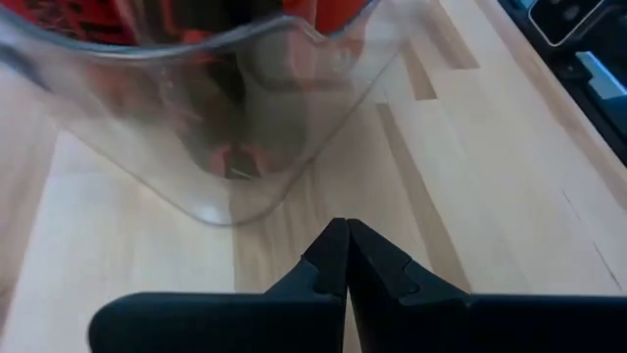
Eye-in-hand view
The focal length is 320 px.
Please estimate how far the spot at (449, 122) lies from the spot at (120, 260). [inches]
7.7 in
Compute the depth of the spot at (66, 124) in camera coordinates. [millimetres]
171 mm
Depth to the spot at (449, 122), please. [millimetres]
200 mm
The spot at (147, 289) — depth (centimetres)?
13.4 cm
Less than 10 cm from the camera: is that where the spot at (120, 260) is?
No
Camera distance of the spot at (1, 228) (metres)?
0.141 m
